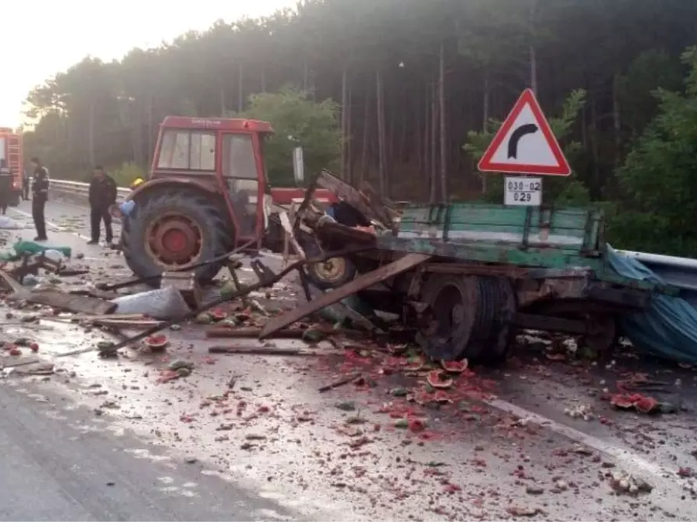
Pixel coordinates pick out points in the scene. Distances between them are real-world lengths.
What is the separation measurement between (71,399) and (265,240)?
651 centimetres

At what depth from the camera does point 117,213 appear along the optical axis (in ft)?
67.0

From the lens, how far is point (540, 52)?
142ft

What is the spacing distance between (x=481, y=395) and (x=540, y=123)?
280cm

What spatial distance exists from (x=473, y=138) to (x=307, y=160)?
8.85 m

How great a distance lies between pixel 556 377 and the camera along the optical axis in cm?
819

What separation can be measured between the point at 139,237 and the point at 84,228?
13070mm

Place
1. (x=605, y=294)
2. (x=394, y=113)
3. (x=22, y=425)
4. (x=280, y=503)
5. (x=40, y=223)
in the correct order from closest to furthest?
(x=280, y=503) → (x=22, y=425) → (x=605, y=294) → (x=40, y=223) → (x=394, y=113)

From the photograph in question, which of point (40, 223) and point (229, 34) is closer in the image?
point (40, 223)

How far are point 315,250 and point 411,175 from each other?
50.4 meters

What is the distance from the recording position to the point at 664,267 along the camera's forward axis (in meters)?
9.16

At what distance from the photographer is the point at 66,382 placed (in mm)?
7938

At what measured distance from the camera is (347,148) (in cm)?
5394

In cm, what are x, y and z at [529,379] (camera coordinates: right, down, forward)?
(147, 96, 809)

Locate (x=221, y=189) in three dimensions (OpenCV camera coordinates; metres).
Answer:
(-1.78, -1.00, 13.92)

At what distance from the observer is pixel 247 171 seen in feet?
46.2

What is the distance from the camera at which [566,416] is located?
6890mm

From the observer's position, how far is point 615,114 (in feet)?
147

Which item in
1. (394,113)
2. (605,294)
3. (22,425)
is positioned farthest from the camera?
(394,113)

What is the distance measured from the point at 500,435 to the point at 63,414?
2996 millimetres

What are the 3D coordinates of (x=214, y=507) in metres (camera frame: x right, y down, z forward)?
(-0.68, 1.24, 5.02)

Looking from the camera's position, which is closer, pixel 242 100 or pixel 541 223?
pixel 541 223
